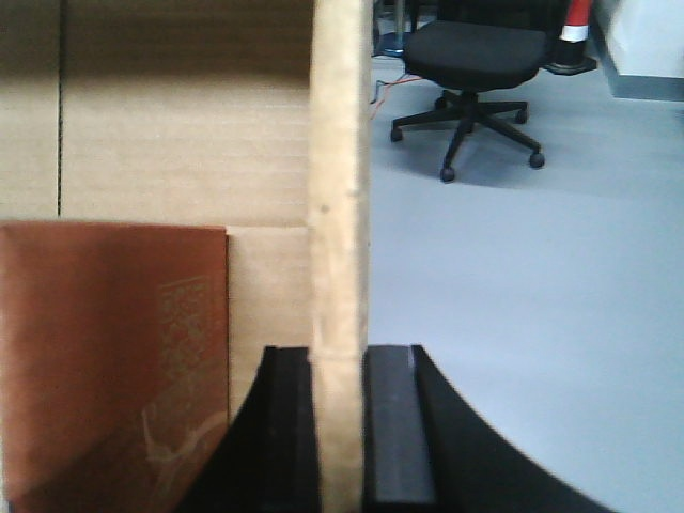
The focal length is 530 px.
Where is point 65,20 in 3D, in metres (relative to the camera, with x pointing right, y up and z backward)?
(-0.139, 0.111, -0.267)

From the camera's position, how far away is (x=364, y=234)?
9.3 cm

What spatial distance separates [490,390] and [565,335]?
263 mm

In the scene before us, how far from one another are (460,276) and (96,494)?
1400 mm

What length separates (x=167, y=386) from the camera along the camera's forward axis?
0.721 ft

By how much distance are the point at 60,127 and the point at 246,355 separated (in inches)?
6.04

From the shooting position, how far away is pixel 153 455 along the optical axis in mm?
210

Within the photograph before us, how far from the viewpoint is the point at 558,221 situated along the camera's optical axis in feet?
5.335

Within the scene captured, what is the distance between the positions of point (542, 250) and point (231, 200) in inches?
56.57

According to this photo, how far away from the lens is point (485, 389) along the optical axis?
1.265 m

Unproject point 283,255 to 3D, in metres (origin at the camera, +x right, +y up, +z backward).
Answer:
(-0.029, -0.008, -0.266)

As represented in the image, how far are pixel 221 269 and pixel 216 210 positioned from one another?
31 millimetres

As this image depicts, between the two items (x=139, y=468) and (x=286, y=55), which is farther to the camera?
(x=286, y=55)

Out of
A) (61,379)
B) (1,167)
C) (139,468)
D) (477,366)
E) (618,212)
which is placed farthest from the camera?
(618,212)

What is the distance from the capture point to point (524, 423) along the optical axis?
120.4 centimetres

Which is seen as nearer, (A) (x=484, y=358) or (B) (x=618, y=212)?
(A) (x=484, y=358)

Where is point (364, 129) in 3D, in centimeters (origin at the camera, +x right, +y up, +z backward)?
(0.4, 2.0, -9.4)

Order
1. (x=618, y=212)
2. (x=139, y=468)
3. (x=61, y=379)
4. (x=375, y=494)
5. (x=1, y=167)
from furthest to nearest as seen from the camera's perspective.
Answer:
1. (x=618, y=212)
2. (x=1, y=167)
3. (x=139, y=468)
4. (x=61, y=379)
5. (x=375, y=494)

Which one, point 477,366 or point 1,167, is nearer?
point 1,167

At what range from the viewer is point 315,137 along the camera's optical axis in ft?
0.308

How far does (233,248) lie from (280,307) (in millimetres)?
38

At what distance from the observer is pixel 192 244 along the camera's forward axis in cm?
23.5

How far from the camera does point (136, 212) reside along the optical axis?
27.1 centimetres
